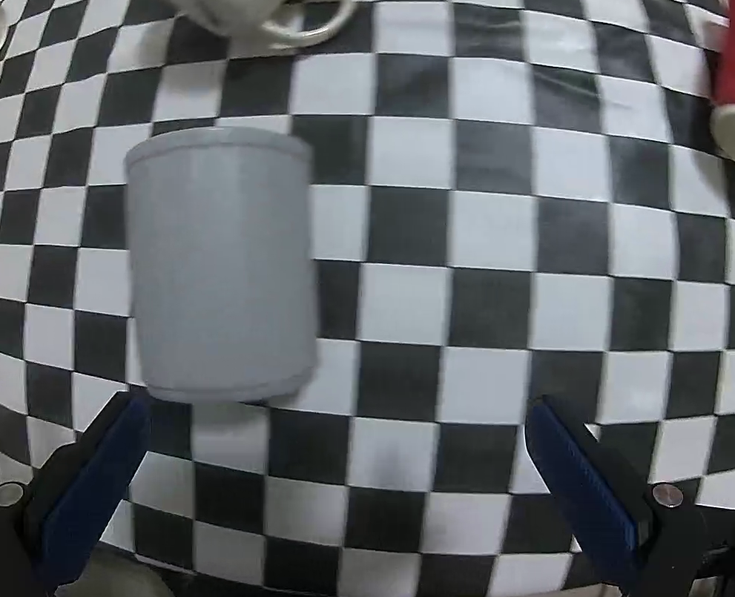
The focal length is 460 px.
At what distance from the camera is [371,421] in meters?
0.231

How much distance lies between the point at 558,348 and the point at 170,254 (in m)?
0.189

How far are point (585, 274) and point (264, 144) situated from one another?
0.565ft

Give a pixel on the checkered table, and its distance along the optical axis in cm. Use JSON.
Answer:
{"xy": [489, 179], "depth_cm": 22.7}

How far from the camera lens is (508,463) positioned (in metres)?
0.226

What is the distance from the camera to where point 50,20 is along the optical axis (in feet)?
0.821

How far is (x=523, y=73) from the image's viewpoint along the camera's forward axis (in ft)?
0.738

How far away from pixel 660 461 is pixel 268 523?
0.230m

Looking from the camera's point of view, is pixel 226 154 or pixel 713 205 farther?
pixel 713 205

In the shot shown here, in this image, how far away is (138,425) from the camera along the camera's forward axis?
0.104 meters

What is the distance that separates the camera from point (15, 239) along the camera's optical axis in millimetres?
249

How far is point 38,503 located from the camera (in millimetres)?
63

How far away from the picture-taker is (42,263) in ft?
0.809

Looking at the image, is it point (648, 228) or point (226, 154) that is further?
point (648, 228)

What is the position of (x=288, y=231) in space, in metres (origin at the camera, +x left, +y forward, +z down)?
(0.030, 0.172, -0.025)

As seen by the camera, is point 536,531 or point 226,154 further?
point 536,531

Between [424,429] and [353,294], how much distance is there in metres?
0.079

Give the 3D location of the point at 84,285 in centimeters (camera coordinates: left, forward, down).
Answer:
(17.3, 24.3, -0.6)

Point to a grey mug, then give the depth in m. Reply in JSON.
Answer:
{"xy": [222, 275], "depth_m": 0.157}
